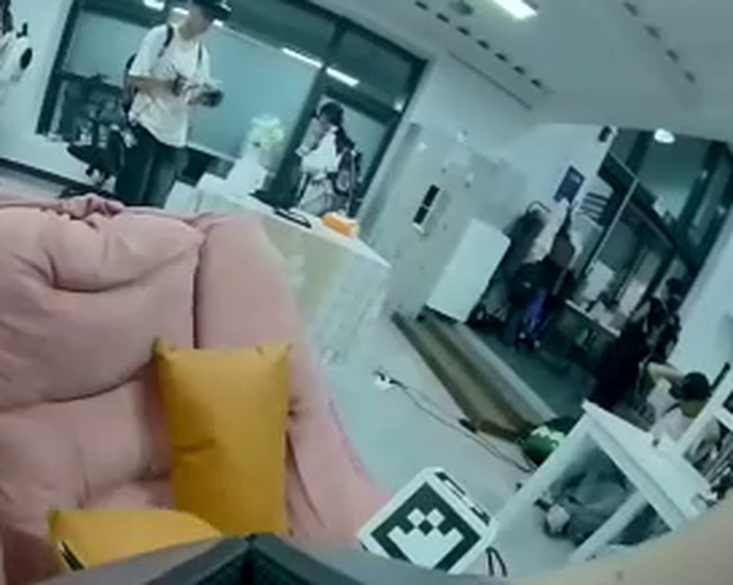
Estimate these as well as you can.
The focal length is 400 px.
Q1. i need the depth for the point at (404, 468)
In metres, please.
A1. Roughly 1.884 metres.

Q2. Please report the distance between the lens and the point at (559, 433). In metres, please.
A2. Depth: 2.740 metres.

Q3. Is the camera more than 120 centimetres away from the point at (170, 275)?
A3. no

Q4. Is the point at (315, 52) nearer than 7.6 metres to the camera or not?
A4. yes

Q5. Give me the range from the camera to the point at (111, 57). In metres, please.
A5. Somewhere near 3.122 metres.

